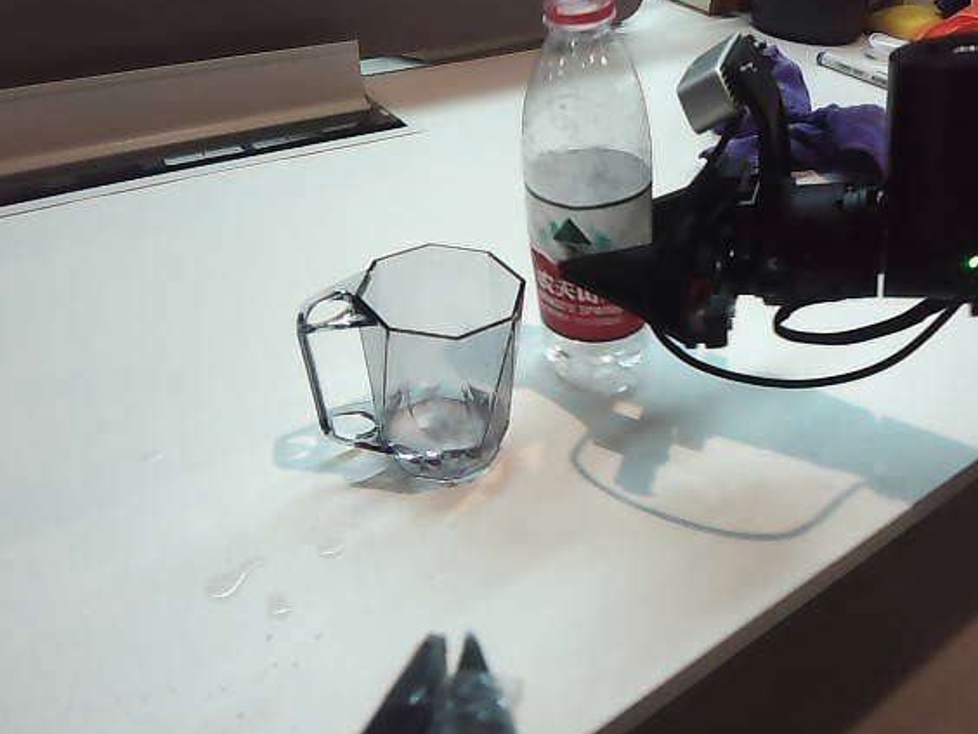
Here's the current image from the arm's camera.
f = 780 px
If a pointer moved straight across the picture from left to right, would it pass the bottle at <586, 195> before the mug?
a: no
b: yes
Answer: a
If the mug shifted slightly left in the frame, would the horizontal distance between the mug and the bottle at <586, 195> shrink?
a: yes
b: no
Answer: b
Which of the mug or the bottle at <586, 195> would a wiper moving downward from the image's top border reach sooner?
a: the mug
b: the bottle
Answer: b
